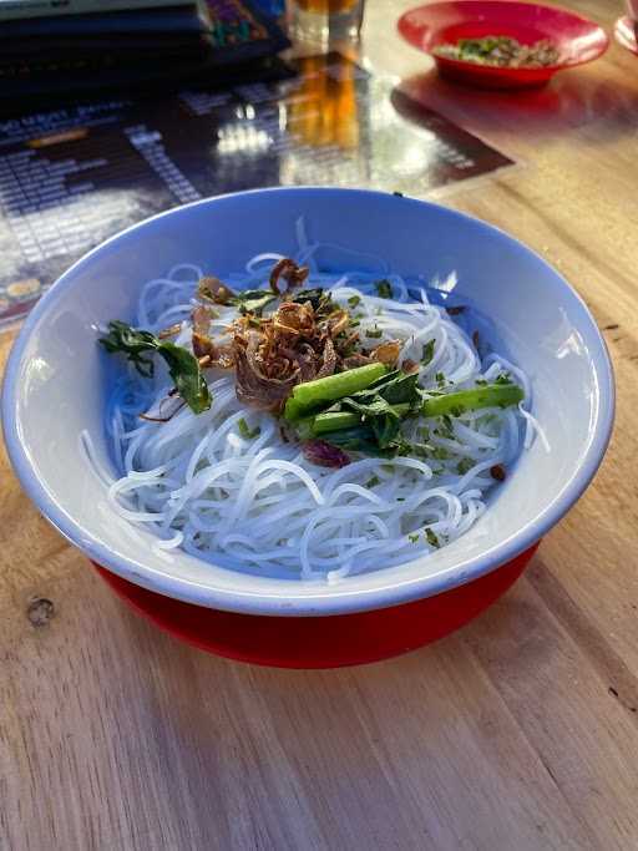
Q: Estimate, in the real 3D scene, the distance from the green vegetable piece at (170, 355) to the white noodle at (276, 477).
A: 5.3 centimetres.
Q: How far is the fried shallot topping at (282, 338) to the chopped green onion at (330, 389)?
A: 2.8 centimetres.
Q: What's the depth to the green vegetable piece at (170, 355)?
A: 35.0 centimetres.
Q: Distance of point (34, 566) relative to point (309, 446)?
A: 8.7 centimetres.
Q: The fried shallot topping at (282, 338) is how far from the camera?
A: 35.1 centimetres.
